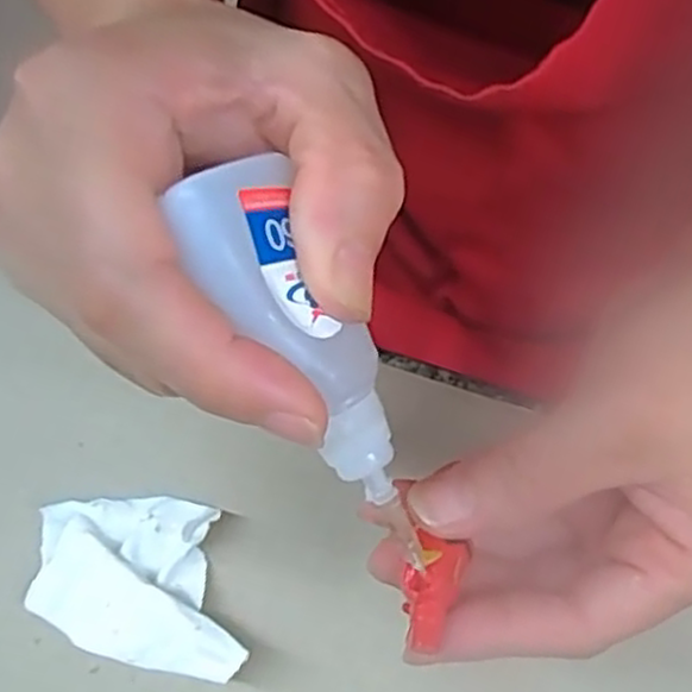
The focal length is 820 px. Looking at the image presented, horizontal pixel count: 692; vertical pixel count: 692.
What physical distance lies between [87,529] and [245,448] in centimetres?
6.1

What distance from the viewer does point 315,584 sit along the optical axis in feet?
0.984

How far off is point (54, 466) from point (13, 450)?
17 mm

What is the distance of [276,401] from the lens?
0.507 ft

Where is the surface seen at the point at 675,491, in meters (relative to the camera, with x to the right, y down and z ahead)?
(0.079, 0.035, 0.183)

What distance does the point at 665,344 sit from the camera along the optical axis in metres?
0.185

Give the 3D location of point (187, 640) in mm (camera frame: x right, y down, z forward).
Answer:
(-52, 100, 280)

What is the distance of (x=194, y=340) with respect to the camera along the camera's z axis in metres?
0.151

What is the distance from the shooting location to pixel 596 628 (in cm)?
18.2

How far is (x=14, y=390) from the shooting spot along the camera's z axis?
0.337 m

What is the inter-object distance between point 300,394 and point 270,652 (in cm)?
17.5

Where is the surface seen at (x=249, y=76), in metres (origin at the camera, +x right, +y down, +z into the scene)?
(-0.018, -0.053, 0.177)

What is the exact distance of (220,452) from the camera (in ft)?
1.036

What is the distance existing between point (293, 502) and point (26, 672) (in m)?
0.114

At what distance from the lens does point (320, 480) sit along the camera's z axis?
30.6cm

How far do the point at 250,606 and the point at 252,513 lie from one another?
0.034 m

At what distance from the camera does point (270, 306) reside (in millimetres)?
162
